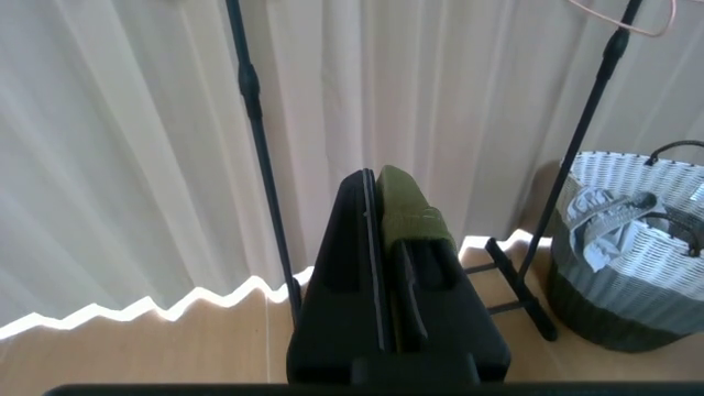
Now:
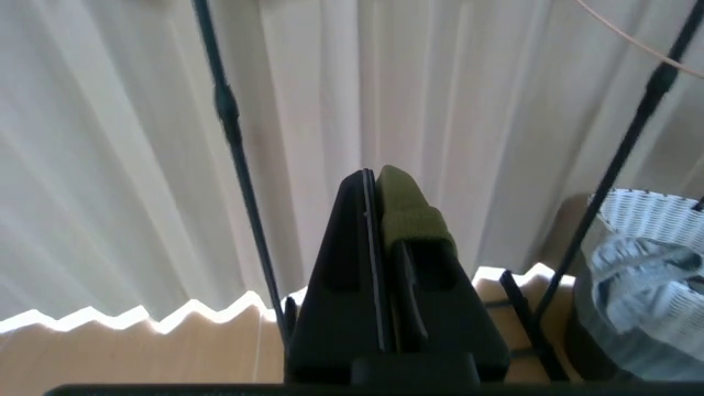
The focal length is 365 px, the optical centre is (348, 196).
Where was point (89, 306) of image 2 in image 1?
[93, 302]
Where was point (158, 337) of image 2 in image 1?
[167, 325]
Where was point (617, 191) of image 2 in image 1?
[583, 154]
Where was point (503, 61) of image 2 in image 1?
[481, 39]
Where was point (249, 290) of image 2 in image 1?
[253, 275]
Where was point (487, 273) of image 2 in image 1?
[474, 242]
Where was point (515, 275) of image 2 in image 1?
[498, 242]
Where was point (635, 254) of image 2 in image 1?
[603, 202]
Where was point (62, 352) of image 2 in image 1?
[69, 350]
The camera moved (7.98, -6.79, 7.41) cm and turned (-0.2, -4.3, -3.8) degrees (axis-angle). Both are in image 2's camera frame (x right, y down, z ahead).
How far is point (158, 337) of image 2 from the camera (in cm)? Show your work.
Match in image 1: (167, 325)
Lens distortion: small
Corrected for the turn = (167, 325) rotated by (0.2, 4.3, 3.8) degrees = (192, 308)
Disparity in x = 192 - 158 = 34 px
Pixels from centre = 192 - 348 = -156 px
Depth = (focal length * move right - pixels from centre * move ahead) / disparity = (365 * 7.98 - (-156) * 7.41) / 34 = (2912.7 - (-1155.96)) / 34 = 4068.66 / 34 = 119.7 cm
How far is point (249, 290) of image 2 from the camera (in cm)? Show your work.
Match in image 1: (253, 275)
Lens distortion: small
Corrected for the turn = (253, 275) rotated by (0.2, 4.3, 3.8) degrees = (277, 267)
Disparity in x = 277 - 249 = 28 px
Pixels from centre = 277 - 348 = -71 px
Depth = (focal length * move right - pixels from centre * move ahead) / disparity = (365 * 7.98 - (-71) * 7.41) / 28 = (2912.7 - (-526.11)) / 28 = 3438.81 / 28 = 122.8 cm
